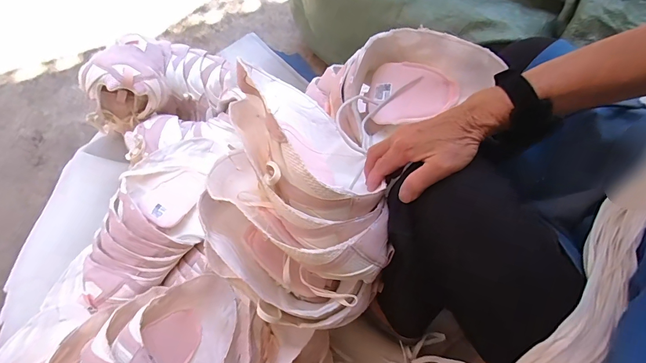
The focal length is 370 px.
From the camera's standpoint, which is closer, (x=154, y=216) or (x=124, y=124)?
(x=154, y=216)

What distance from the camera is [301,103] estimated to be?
48.0 centimetres

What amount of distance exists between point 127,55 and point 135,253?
0.399 m

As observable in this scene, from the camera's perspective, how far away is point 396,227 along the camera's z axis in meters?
0.397

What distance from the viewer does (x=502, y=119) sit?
0.349 m

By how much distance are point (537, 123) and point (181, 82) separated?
710 millimetres

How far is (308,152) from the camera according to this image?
47.2 cm

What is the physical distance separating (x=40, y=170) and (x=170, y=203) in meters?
0.471

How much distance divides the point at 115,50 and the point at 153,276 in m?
0.457

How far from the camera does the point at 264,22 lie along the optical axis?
1106 millimetres

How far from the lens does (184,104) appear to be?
2.835ft

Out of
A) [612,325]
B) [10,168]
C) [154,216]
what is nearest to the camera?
[612,325]

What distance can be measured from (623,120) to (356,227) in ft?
1.077

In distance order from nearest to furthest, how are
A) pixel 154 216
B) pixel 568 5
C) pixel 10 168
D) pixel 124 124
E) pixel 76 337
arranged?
pixel 76 337, pixel 568 5, pixel 154 216, pixel 124 124, pixel 10 168

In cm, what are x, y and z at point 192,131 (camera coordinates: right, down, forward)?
(-27.3, -10.5, 76.6)

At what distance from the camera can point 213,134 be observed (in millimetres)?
749

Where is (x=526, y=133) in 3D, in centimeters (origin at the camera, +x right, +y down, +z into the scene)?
(21.7, -5.1, 38.9)

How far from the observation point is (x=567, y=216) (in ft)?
1.416

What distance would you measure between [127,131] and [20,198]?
35.6cm

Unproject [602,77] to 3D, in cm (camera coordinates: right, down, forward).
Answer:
(24.3, -9.0, 31.8)

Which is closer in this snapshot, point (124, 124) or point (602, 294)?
point (602, 294)

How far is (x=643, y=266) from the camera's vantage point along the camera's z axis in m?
0.341

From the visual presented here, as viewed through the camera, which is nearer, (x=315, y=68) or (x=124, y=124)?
(x=124, y=124)
